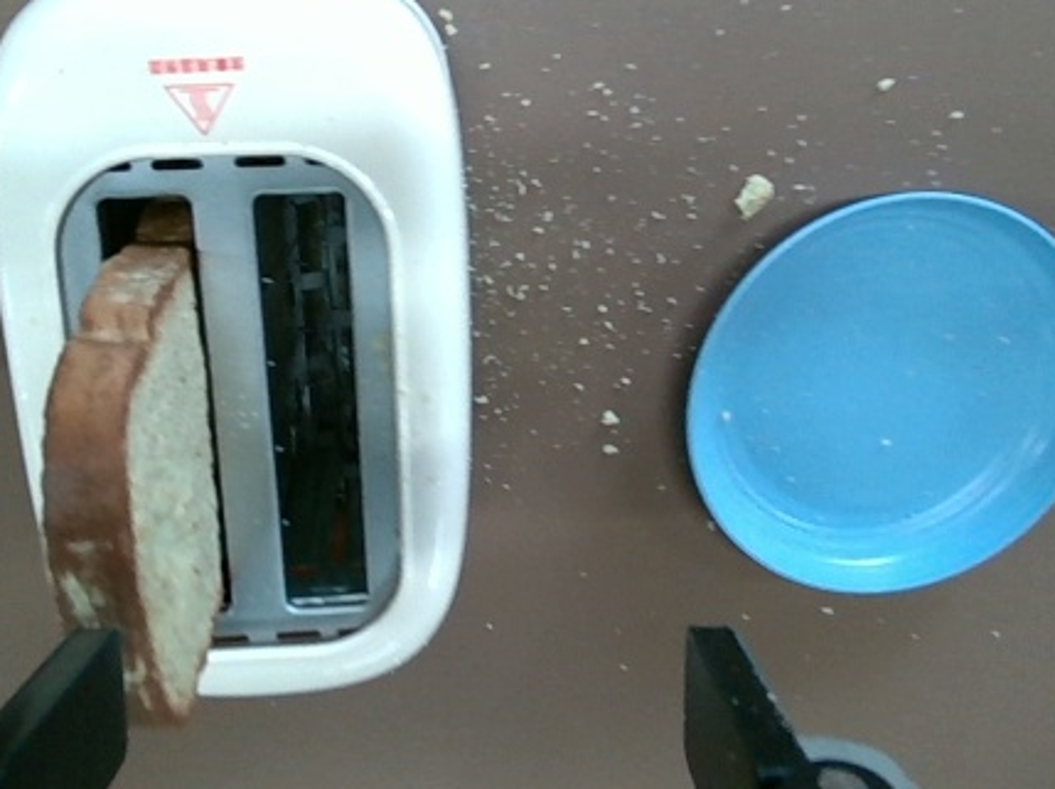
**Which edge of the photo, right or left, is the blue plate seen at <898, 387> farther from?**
Left.

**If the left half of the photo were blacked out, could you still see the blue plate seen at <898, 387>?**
Yes.

